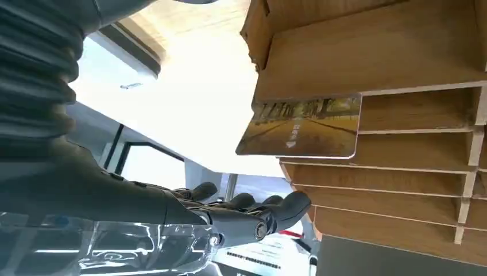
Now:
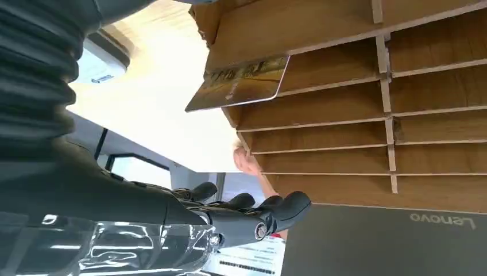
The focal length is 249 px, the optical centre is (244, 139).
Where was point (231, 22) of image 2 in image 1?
[286, 44]
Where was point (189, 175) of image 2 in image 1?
[202, 170]
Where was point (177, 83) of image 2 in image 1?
[206, 91]
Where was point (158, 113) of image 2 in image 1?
[183, 117]
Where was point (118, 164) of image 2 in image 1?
[132, 152]
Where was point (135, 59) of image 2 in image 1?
[166, 66]
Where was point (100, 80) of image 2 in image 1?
[128, 87]
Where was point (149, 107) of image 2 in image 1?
[174, 111]
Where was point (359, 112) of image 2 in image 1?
[433, 161]
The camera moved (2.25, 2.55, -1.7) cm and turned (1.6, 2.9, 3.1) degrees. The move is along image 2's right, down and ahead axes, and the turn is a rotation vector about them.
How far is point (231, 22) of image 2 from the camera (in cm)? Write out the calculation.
Same point in image 1: (286, 44)
Lens distortion: small
Corrected for the turn = (286, 44) rotated by (-1.6, -2.9, -3.1) degrees = (268, 51)
Parallax in x = 268 - 231 = 37 px
Pixels from centre = 268 - 244 = 24 px
Depth = (focal length · move right - pixels from centre · move ahead) / parallax = (249 · 2.25 - 24 · (-1.7)) / 37 = (560.25 - (-40.8)) / 37 = 601.05 / 37 = 16.2 cm
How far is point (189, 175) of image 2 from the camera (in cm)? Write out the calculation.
Same point in image 1: (202, 170)
Lens distortion: small
Corrected for the turn = (202, 170) rotated by (-1.6, -2.9, -3.1) degrees = (191, 180)
Parallax in y = 180 - 175 = 5 px, too small to triangulate
Estimated depth ≈ 149.5 cm
